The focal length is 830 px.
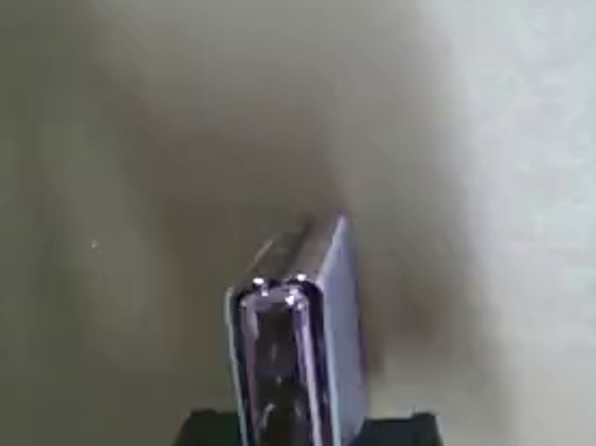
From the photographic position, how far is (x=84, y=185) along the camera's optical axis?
0.718 feet

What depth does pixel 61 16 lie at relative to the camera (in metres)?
0.21

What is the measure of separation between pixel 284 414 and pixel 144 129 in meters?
0.12

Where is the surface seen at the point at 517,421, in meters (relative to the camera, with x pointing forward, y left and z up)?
(0.214, -0.058, -0.052)

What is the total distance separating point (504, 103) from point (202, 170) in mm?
78

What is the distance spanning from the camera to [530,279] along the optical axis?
0.21 metres

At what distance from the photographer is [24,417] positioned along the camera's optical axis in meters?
0.23

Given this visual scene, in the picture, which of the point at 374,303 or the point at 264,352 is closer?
the point at 264,352

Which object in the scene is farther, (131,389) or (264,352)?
(131,389)

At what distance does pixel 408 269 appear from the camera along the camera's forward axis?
0.693ft

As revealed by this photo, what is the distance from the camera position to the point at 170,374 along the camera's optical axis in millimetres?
224

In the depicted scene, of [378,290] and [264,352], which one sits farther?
[378,290]

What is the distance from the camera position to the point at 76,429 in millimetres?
230

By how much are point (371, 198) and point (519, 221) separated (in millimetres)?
38

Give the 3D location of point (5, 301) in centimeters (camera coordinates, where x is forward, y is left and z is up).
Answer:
(22.7, 7.7, -2.1)

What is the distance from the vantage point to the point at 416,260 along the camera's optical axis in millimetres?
211

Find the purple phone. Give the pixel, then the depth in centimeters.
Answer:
[296,363], 11.6 centimeters
